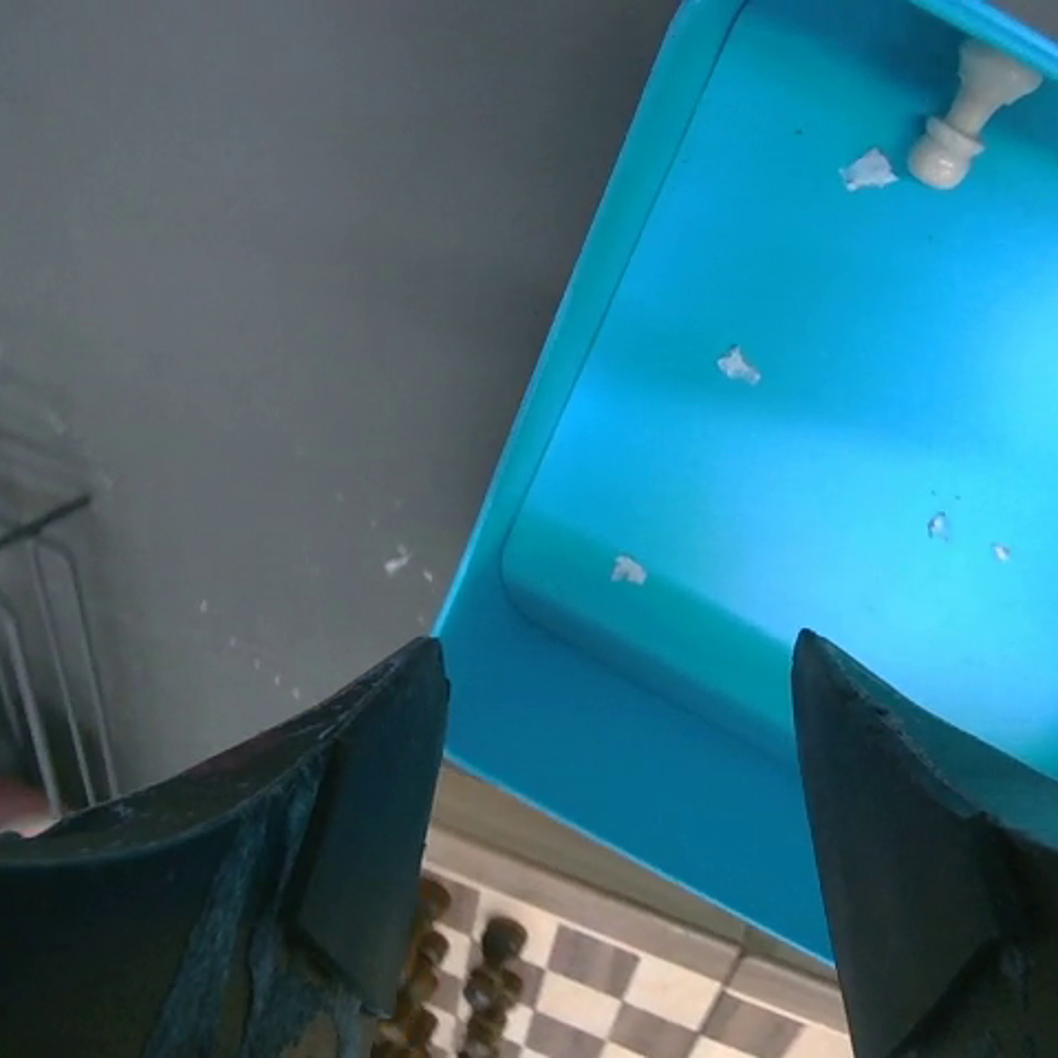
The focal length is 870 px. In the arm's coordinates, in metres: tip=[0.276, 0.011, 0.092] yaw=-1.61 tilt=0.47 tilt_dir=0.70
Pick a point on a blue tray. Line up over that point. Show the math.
Blue tray: at (865, 488)
Going straight down, the gripper lands at: (730, 465)
Gap right in the image ~ 0.032 m
Gap up in the image ~ -0.002 m
Image right, in the arm's axes = (cos(yaw), sin(yaw)) = (cos(-1.61), sin(-1.61)) = (-0.039, -0.999)
Image up, in the arm's axes = (-sin(yaw), cos(yaw)) = (0.999, -0.039)
Move = gap right * image right + gap up * image up = 0.032 * (-0.039, -0.999) + (-0.002) * (0.999, -0.039) = (-0.003, -0.032) m
Target = tip + move = (0.276, 0.011) + (-0.003, -0.032) = (0.273, -0.021) m
Distance to move = sqrt((-0.003)**2 + (-0.032)**2) = 0.032 m
Lined up before the move (within 0.02 m)? 0.032 >= 0.02, so no
